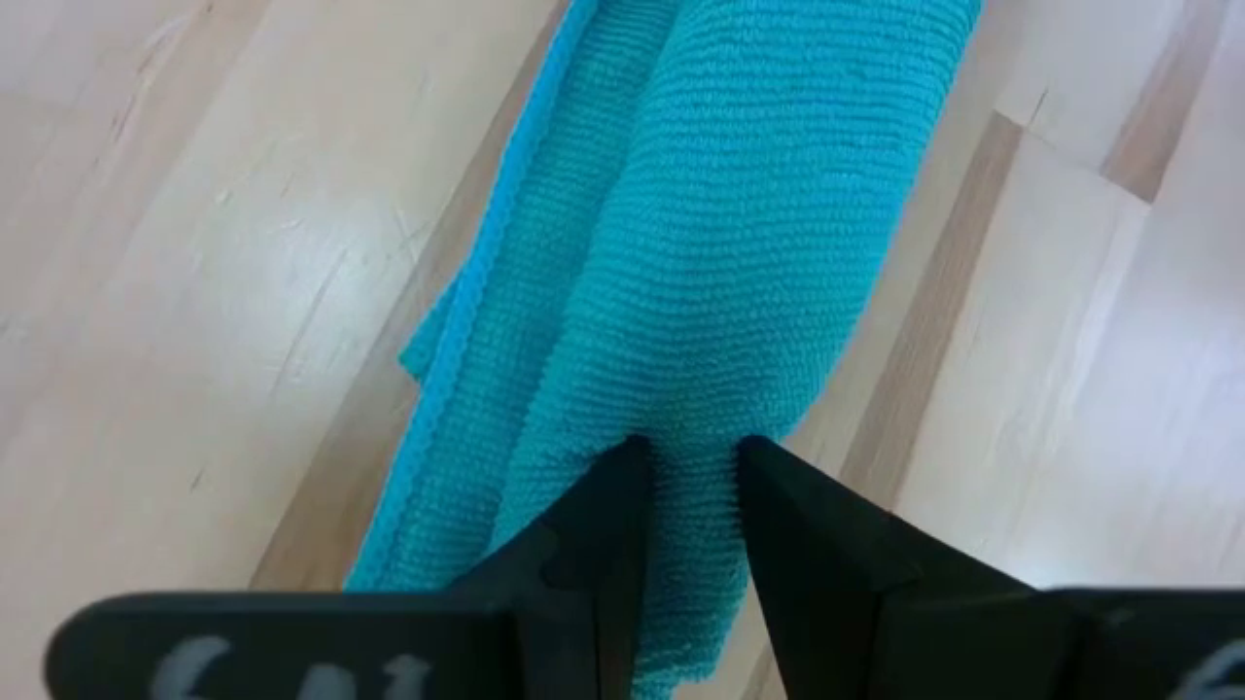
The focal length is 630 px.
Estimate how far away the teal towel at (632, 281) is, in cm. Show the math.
True span: about 6.3 cm
Endpoints: (484, 220), (833, 365)
Span in the image = sqrt((833 - 484)^2 + (365 - 220)^2) = 378 px
Depth = focal length * true span / span in the image = 630 * 6.3 / 378 = 10.5 cm
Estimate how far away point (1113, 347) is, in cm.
13.0
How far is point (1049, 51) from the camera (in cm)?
12.8
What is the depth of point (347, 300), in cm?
10.8
